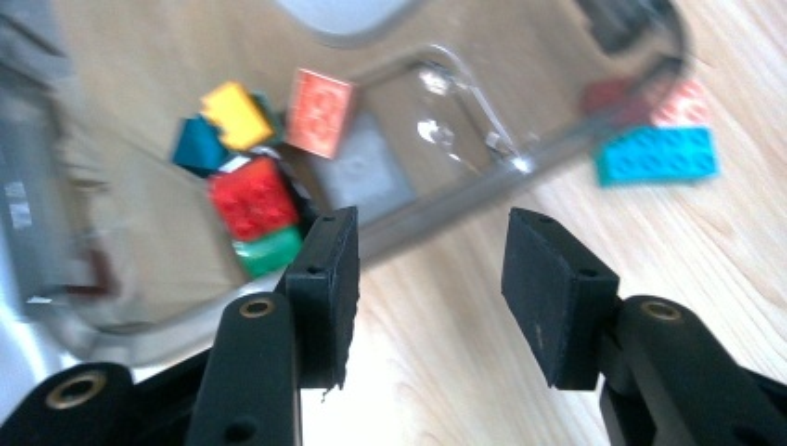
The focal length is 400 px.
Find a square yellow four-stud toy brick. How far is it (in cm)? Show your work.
Pixel: (231, 110)
Opposite edges: (217, 90), (253, 144)
Size in the image = √((253 − 217)² + (144 − 90)²) = 65 px
Actual size ≈ 3.4 cm
Distance = focal length × actual size / size in the image = 400 × 3.4 / 65 = 20.9 cm
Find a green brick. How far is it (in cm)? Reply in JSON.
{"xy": [270, 253], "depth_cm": 21.2}
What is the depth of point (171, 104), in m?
0.287
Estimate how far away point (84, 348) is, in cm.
12.6
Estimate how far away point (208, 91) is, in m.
0.288
